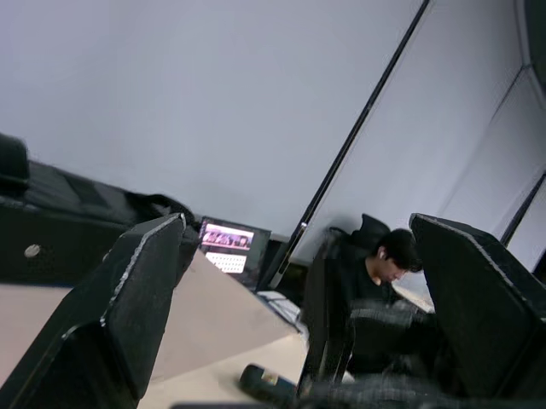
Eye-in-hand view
Q1. As seen in the photo, which lies farther from the camera: point <51, 267> or point <91, 192>?
A1. point <91, 192>

Q2. Is the separation between point <445, 302> and the camera under 4 centimetres?
A2. no

Q3. Not the pixel distance, the real one: how far is point <445, 302> from point <132, 279>? No need to be exact. Say it as you would aloud.
A3. seven centimetres

Q4. Could you estimate how far point <124, 341> is from the camera? No need to be exact. Say it as you would aloud.
A4. six centimetres

Q5. Can you tell how far point <473, 392> is from the camera? No need to be exact. Say it as you would aloud.
A5. seven centimetres

Q6. Estimate depth: point <132, 279>. No need to be exact. Say it as you would aloud.
A6. six centimetres

